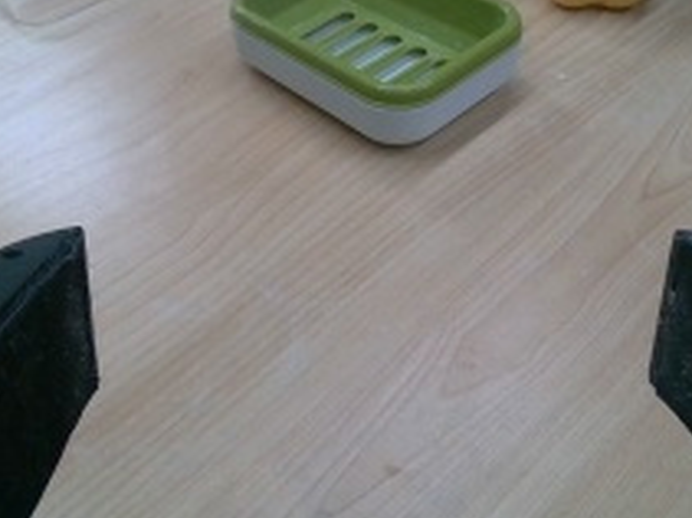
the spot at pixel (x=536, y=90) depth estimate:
351 mm.
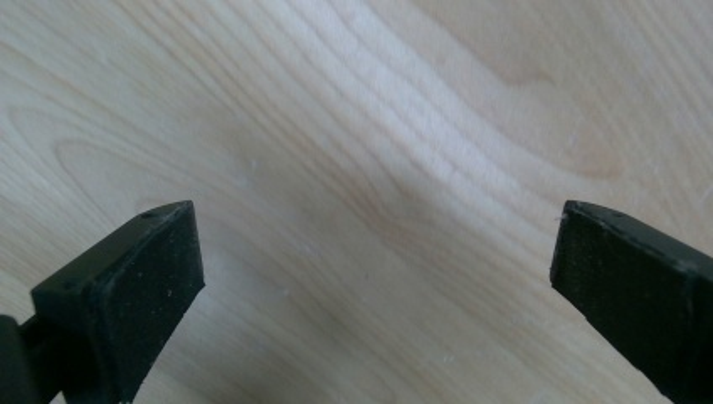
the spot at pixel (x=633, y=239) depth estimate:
69 mm.
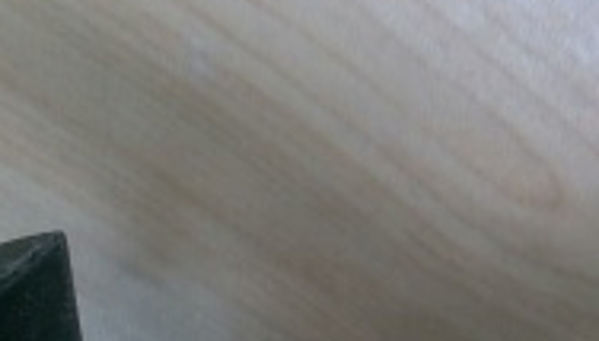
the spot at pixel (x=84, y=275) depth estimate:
110 mm.
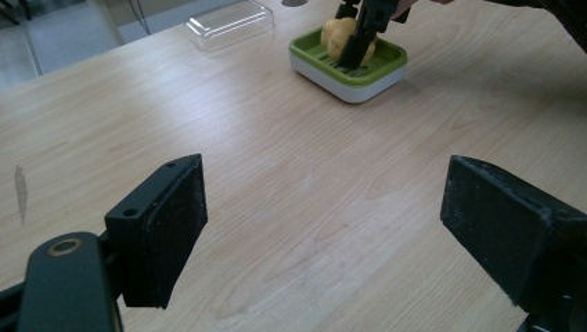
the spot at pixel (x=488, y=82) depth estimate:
346 mm.
